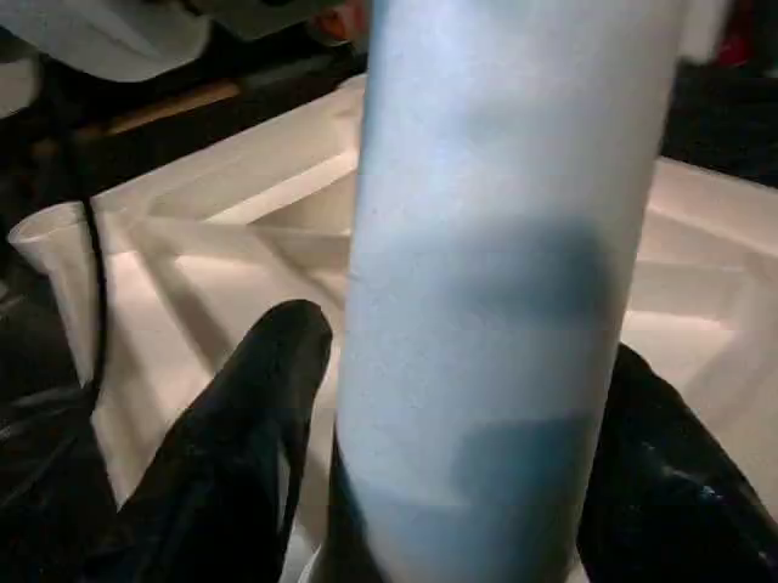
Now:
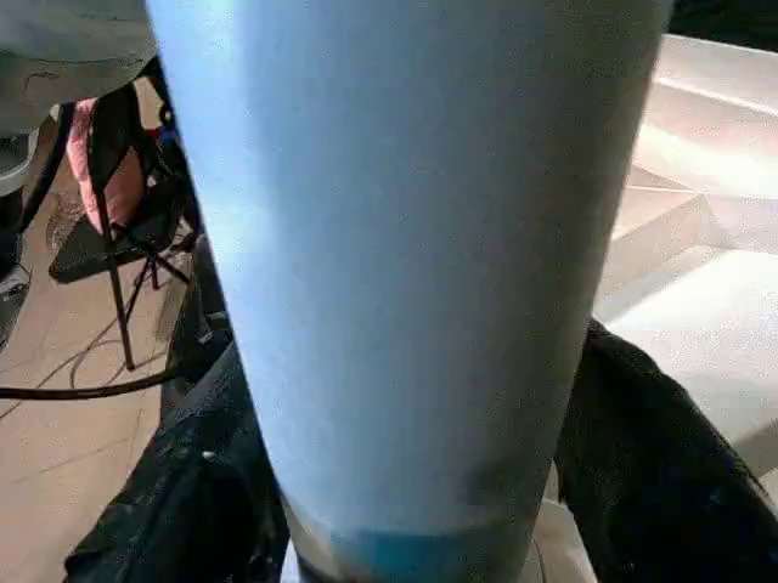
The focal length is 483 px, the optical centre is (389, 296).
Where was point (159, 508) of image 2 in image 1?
on the gripper
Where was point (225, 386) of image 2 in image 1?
on the gripper
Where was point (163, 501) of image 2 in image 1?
on the gripper
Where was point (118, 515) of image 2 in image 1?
on the gripper
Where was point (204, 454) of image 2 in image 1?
on the gripper
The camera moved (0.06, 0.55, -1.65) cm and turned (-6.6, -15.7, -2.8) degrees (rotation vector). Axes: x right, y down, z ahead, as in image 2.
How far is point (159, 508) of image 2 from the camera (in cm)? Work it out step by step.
Same point in image 1: it moves with the camera, so can't triangulate
Depth by eye ≈ 5.5 cm
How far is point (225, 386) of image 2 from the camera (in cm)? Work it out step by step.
Same point in image 1: it moves with the camera, so can't triangulate
Depth by eye ≈ 7.3 cm
